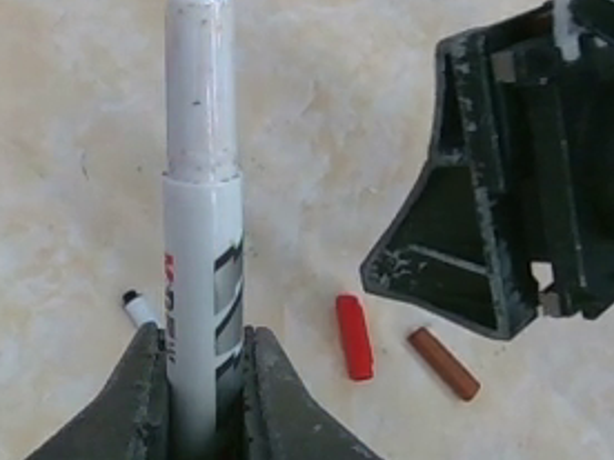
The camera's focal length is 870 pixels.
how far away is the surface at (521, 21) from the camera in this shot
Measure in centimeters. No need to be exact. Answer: around 27 centimeters
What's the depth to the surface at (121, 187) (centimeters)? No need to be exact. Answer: around 43 centimeters
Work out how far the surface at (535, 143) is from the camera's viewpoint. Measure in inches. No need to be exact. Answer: around 11 inches
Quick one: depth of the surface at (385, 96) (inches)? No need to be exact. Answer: around 20 inches
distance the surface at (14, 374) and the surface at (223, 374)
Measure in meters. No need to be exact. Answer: around 0.29 meters
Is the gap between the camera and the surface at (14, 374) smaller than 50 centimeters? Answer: yes
